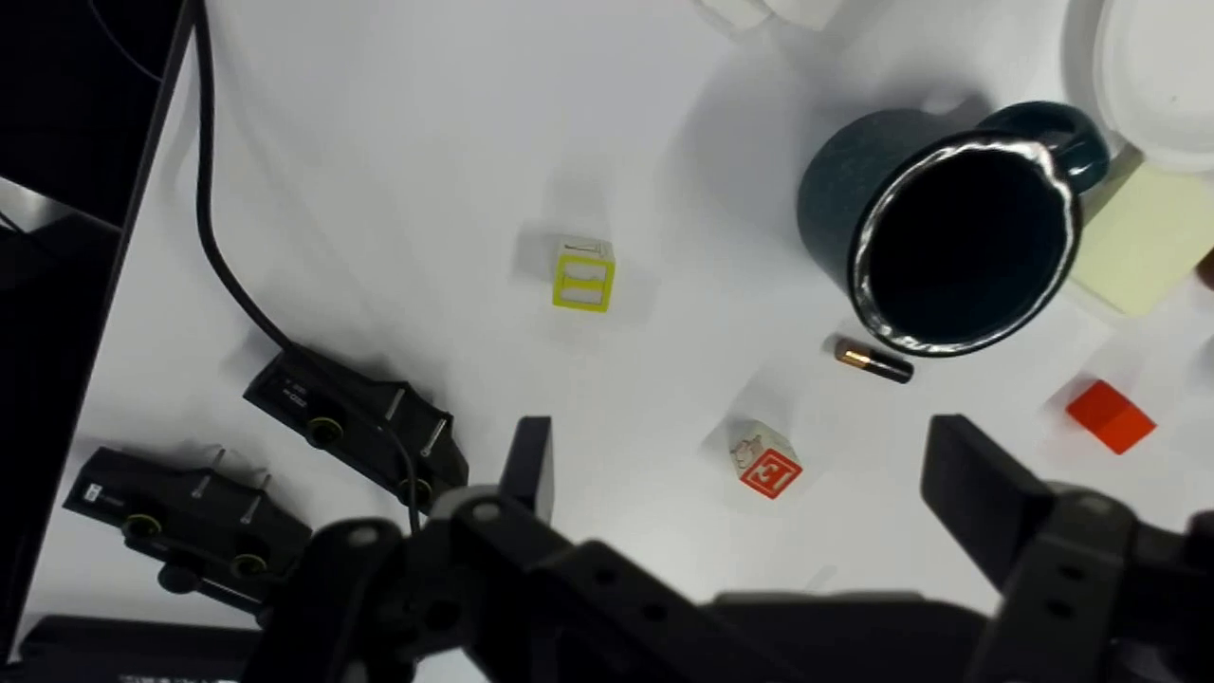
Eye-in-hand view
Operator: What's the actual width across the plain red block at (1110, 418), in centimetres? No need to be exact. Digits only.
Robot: 3
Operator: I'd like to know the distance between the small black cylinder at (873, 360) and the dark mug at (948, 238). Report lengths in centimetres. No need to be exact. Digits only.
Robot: 9
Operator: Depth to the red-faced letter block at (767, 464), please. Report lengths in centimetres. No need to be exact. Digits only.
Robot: 42
